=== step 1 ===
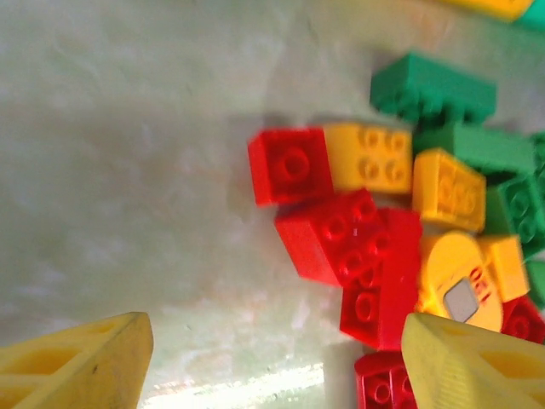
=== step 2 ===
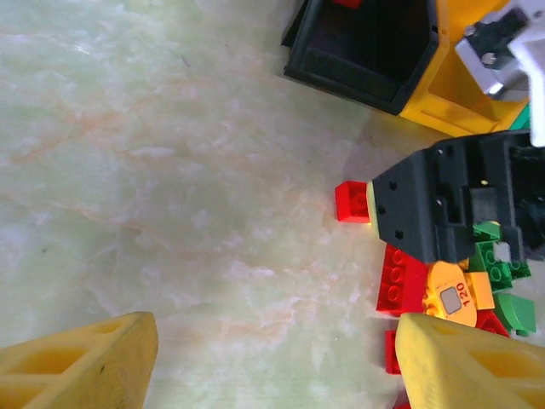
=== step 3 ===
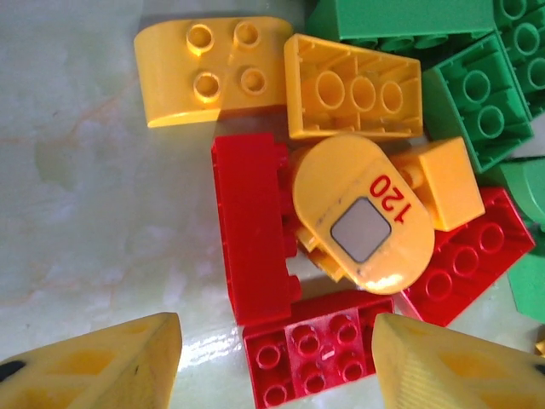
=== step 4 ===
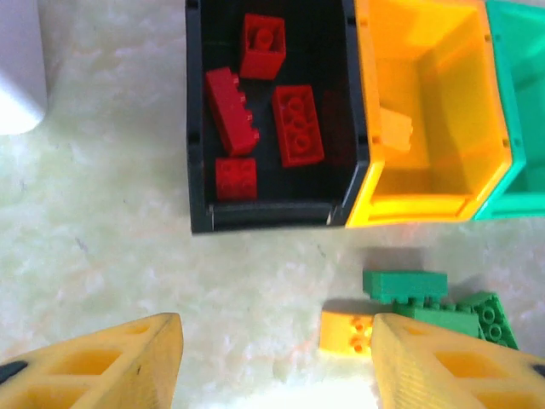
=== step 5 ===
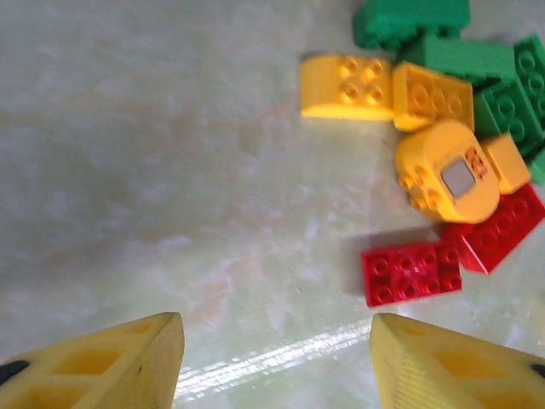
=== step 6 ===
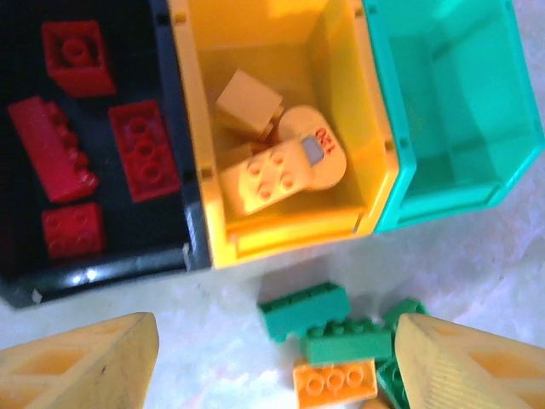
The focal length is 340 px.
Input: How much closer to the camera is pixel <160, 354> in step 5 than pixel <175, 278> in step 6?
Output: 6.8 inches
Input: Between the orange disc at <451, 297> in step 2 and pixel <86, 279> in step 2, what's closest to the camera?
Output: Pixel <86, 279> in step 2
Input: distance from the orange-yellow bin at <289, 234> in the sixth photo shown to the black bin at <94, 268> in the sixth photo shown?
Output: 4.9 inches
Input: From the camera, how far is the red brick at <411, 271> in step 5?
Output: 7.8 inches
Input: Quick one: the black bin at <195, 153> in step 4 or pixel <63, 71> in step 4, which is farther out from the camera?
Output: Pixel <63, 71> in step 4
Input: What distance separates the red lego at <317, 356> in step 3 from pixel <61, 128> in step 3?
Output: 5.2 inches
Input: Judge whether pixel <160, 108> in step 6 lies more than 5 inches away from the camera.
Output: Yes
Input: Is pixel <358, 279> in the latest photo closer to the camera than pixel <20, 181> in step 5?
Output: No
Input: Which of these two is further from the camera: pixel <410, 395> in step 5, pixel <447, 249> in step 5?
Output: Pixel <447, 249> in step 5
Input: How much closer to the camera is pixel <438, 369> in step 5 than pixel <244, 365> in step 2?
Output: 6.8 inches
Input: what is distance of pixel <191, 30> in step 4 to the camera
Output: 8.3 inches
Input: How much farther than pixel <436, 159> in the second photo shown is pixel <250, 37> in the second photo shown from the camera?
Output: 5.8 inches
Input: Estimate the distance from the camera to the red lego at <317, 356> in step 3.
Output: 5.2 inches
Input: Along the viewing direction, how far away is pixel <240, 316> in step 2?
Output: 9.6 inches
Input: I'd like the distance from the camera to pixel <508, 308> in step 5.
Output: 9.3 inches
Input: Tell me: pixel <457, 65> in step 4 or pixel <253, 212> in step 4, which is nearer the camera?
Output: Pixel <253, 212> in step 4
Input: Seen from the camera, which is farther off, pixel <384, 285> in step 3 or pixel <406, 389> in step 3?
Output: Pixel <384, 285> in step 3
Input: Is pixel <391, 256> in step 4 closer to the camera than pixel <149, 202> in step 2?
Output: No
